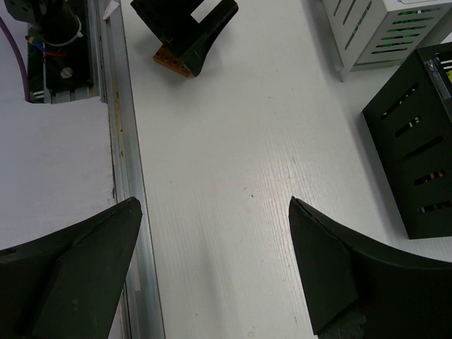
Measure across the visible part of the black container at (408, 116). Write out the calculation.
Physical size: about 20.8 cm
Opposite edges: (407, 58), (407, 231)
Size in the image = 231 - 58 = 173 px
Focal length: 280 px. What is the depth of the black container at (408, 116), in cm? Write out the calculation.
Depth = focal length * physical size / size in the image = 280 * 20.8 / 173 = 33.7 cm
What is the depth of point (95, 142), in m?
0.399
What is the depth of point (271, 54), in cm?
43.7
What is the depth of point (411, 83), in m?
0.295
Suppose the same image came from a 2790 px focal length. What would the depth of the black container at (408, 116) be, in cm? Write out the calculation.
Depth = focal length * physical size / size in the image = 2790 * 20.8 / 173 = 335.4 cm
